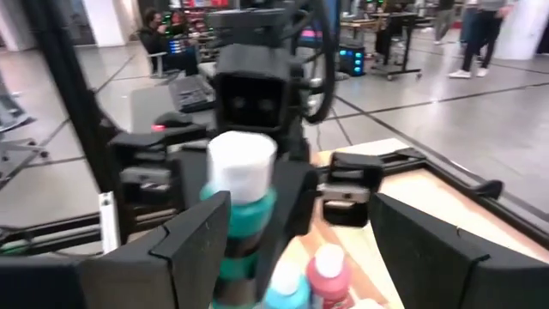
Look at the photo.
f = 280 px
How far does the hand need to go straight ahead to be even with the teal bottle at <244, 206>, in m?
0.008 m
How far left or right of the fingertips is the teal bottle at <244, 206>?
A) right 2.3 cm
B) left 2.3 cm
B
